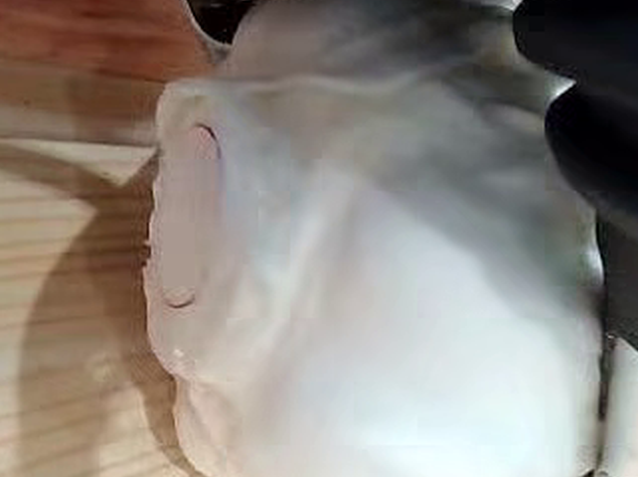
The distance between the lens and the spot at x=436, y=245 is 7.0 cm.
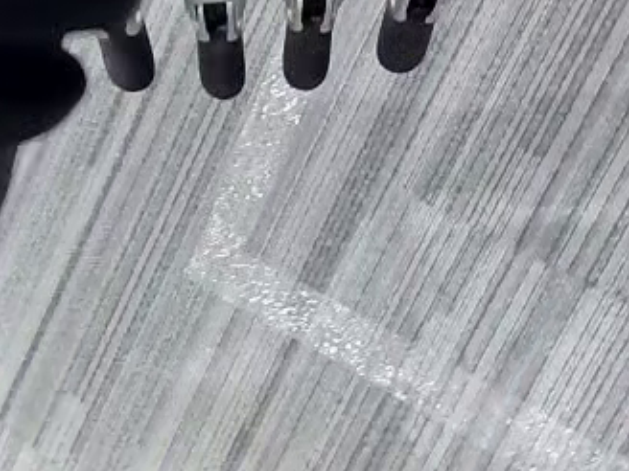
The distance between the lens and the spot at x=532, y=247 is 52.2 cm.
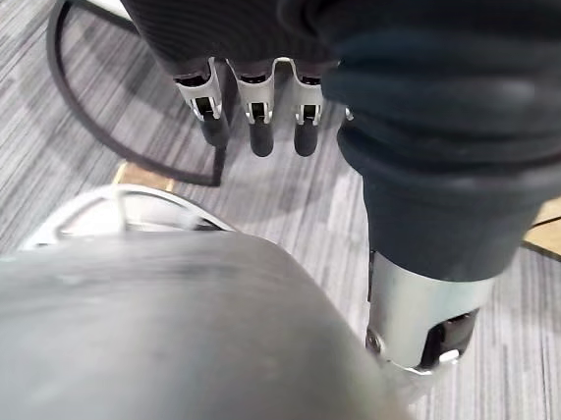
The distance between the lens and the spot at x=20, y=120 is 50.7 cm.
